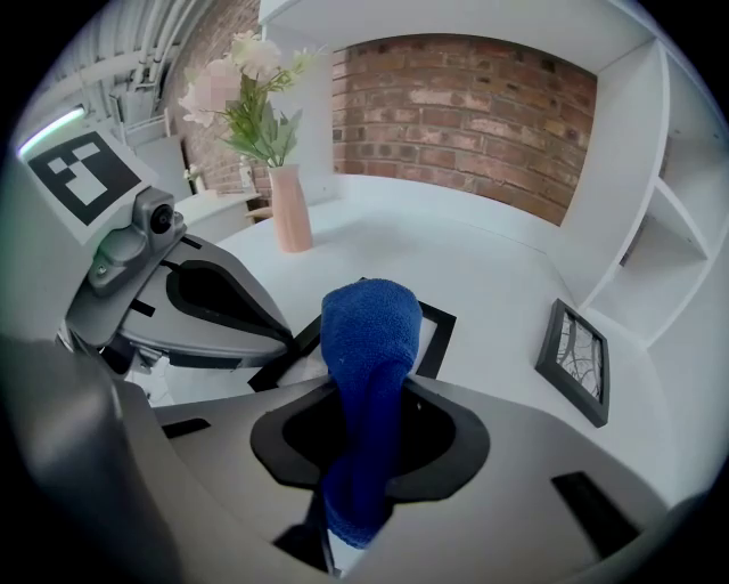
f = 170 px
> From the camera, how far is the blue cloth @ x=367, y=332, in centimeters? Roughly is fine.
Approximately 9 centimeters.
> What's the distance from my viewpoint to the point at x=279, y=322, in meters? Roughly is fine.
Approximately 0.11 meters.
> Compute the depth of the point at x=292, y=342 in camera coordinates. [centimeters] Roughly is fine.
Approximately 12 centimeters.
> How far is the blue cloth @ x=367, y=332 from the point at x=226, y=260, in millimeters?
Approximately 116 millimeters.
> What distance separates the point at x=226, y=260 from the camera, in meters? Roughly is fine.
Approximately 0.10 meters.
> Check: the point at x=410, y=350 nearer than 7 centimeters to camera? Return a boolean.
False
